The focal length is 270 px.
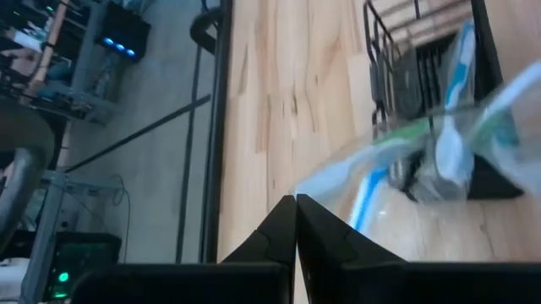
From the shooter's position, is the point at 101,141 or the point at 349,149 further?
the point at 101,141

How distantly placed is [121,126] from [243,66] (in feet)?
10.781

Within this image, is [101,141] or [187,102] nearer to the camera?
[187,102]

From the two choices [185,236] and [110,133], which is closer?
[185,236]

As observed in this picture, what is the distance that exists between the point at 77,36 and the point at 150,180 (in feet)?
6.682

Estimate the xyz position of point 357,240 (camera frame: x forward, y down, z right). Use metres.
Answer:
(0.068, 0.021, 0.021)

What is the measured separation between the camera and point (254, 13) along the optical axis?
503 millimetres

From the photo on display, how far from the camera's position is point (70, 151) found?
166.21 inches

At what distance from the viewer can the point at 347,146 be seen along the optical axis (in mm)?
314

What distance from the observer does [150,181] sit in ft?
8.106

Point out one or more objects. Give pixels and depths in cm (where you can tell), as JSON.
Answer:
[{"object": "basket", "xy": [420, 76], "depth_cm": 19.8}, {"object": "clear-wrapped blue-and-white toothbrush", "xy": [367, 198]}]

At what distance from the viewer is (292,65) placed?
0.404 m

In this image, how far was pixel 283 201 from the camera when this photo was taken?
97 mm

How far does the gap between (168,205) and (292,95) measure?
203.7 centimetres

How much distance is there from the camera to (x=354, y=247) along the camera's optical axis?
0.209 ft

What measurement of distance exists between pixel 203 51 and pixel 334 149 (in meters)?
2.398

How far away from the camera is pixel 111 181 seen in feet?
10.023

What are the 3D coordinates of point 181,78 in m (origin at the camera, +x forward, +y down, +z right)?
(2.570, -0.714, -0.856)
